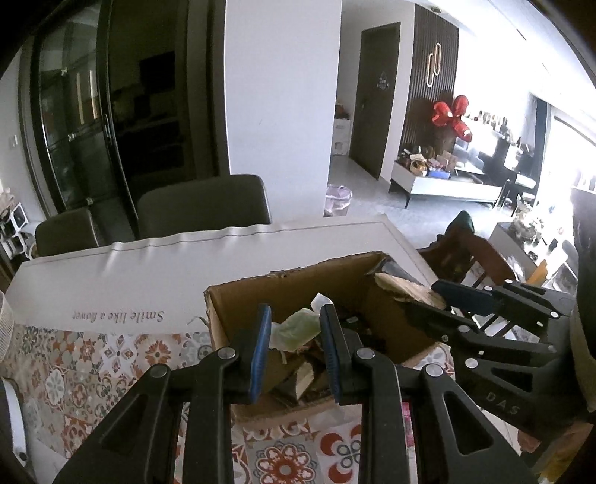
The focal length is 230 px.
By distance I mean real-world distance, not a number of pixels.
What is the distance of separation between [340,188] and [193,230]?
1496 mm

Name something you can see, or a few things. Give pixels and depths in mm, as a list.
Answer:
- counter (223, 253): 499 mm
- pale green packet (298, 328): 129 mm

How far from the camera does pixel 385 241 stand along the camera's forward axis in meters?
0.552

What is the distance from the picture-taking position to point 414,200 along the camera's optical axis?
2.330m

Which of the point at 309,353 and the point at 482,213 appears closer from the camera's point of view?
the point at 309,353

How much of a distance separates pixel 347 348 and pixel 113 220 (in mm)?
1785

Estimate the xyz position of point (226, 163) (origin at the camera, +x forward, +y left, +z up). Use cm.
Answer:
(115.9, 38.1, 49.5)

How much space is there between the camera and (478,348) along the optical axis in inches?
3.11

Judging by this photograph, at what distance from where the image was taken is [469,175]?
7.357 feet

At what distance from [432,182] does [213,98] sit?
6.883ft

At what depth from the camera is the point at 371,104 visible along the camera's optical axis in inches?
94.51

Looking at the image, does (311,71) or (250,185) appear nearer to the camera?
(250,185)

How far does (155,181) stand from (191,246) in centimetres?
113.4

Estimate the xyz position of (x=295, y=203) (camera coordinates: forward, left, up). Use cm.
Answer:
(145.1, 0.0, 32.0)

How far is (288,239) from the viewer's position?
0.546m

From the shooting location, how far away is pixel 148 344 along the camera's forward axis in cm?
31.6

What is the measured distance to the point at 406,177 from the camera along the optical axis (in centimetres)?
201.5
